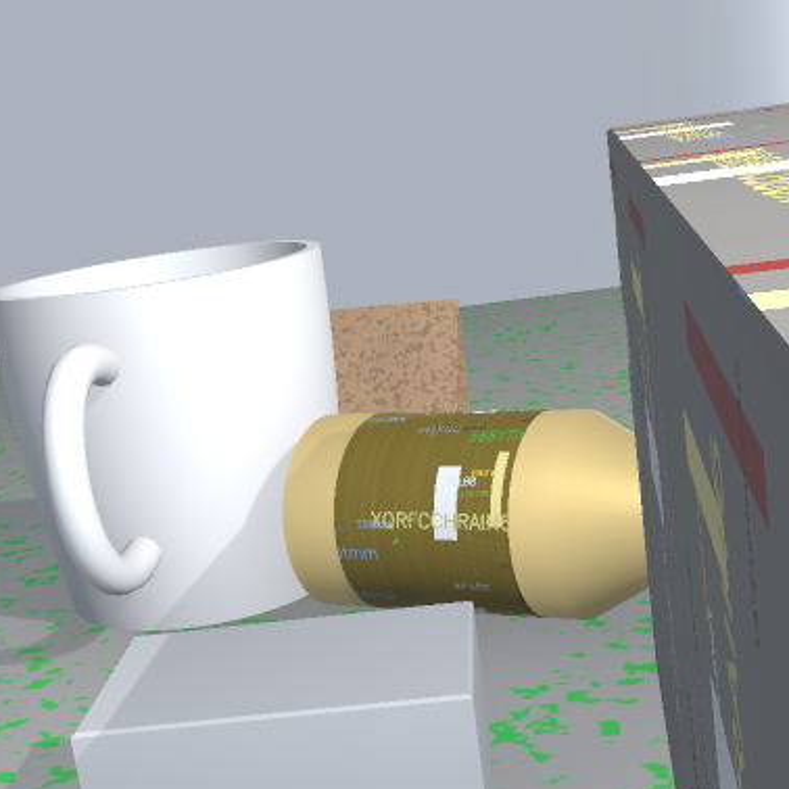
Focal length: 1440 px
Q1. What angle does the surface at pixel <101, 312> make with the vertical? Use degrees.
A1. 1

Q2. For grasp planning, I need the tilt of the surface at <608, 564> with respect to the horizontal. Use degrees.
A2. 74

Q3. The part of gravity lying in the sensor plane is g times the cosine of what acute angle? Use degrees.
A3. 11

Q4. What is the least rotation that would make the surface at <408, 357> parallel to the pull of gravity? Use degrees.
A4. 23

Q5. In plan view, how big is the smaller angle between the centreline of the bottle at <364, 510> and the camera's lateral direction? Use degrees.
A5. 29

